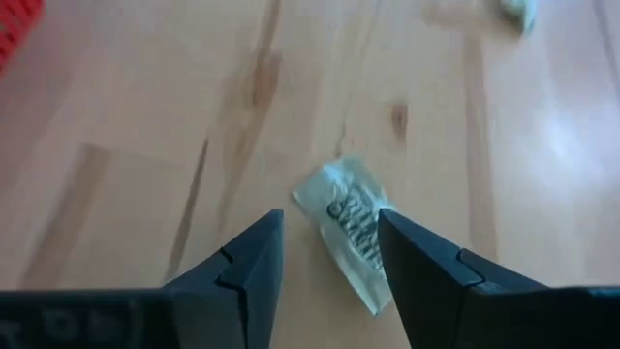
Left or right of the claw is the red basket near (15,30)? Left.
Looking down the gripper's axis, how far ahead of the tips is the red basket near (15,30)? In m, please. 0.040m.
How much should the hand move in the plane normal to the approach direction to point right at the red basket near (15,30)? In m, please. Left: 0.126m, then up: 0.065m.
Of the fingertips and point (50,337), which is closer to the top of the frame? The fingertips.
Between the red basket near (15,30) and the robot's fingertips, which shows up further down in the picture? The robot's fingertips.
